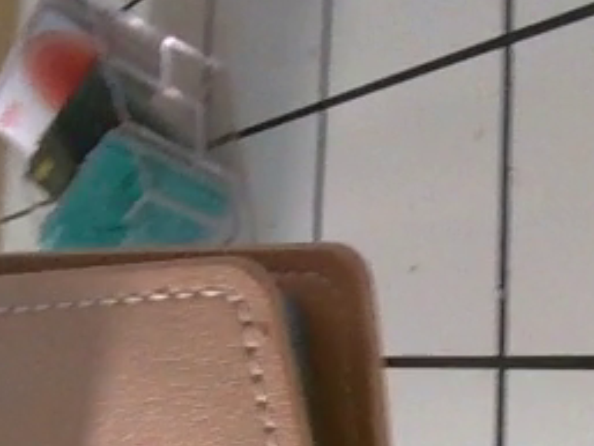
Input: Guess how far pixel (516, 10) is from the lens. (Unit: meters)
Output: approx. 0.28m
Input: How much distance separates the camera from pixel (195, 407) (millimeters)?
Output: approx. 99mm
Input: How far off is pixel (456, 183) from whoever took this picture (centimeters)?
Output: approx. 29cm
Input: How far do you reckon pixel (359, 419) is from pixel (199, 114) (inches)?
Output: approx. 13in
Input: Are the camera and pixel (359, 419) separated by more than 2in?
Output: yes
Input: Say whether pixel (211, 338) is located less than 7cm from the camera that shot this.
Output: no
